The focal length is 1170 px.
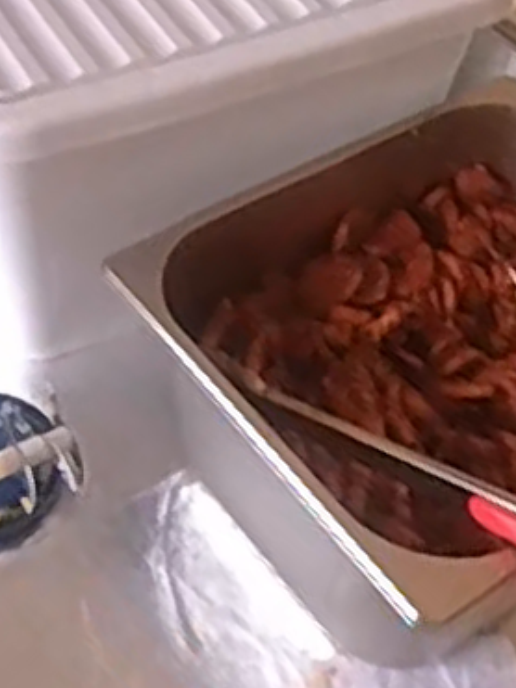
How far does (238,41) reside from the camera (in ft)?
2.183

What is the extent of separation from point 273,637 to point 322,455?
0.105 meters

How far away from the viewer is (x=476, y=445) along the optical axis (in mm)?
693

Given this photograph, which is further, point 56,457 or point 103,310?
point 103,310

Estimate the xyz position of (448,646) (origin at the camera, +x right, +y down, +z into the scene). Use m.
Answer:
(0.102, 0.163, 0.676)

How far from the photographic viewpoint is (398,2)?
0.700m

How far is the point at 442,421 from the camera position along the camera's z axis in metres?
0.709

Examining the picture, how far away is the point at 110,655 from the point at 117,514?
9.4 centimetres

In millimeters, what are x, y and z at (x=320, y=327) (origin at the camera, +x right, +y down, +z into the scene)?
(37, -11, 724)

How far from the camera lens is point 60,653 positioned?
66.5 cm

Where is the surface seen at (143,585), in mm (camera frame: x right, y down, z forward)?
(-67, 139, 696)

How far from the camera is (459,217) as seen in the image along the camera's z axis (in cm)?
80.3

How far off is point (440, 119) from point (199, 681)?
374mm

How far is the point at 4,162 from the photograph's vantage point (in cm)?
61.7

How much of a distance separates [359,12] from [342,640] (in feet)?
1.173

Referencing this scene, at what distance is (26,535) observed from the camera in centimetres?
71.4

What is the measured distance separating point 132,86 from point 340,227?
0.593ft

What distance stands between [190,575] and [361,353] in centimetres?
16.7

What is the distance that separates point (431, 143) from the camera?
0.766 meters
